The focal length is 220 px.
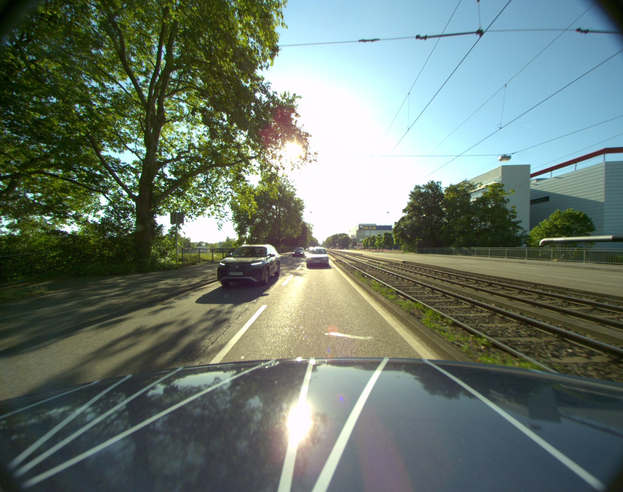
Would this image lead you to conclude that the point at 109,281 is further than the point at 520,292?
Yes

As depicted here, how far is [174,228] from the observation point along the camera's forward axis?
53.7 feet

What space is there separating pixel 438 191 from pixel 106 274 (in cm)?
5226

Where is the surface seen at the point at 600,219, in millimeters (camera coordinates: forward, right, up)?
(52736, 69237, 6977)

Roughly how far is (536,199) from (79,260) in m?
102

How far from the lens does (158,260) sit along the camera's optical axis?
12441 mm

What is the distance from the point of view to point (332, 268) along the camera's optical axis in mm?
17036

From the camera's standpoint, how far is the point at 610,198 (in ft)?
170

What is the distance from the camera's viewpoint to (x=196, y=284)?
9.27 m

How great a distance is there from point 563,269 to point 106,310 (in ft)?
85.3

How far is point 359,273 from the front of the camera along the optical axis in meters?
13.3

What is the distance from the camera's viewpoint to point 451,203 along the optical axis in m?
43.6

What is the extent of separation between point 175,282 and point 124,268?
3739mm

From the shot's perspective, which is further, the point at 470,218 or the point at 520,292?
the point at 470,218

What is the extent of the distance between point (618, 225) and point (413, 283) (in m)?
79.3

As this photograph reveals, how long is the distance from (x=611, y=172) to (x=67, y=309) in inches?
3618

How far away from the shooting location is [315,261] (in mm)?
15897

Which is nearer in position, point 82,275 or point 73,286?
point 73,286

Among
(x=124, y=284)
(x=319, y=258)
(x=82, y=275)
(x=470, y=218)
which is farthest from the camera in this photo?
(x=470, y=218)

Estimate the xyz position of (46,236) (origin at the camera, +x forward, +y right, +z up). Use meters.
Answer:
(12.36, -15.04, 0.65)

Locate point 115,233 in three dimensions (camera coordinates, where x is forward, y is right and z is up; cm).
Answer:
(1304, -1177, 87)

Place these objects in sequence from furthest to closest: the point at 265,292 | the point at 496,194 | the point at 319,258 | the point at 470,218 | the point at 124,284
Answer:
1. the point at 470,218
2. the point at 496,194
3. the point at 319,258
4. the point at 124,284
5. the point at 265,292

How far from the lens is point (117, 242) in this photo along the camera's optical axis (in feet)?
42.6
